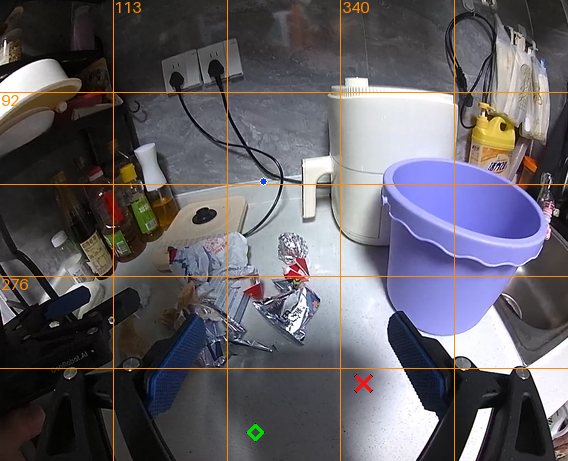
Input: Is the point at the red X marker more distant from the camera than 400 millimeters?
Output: No.
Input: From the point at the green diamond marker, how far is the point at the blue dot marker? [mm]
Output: 500
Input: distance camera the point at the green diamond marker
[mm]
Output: 185
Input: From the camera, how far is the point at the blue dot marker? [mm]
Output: 569
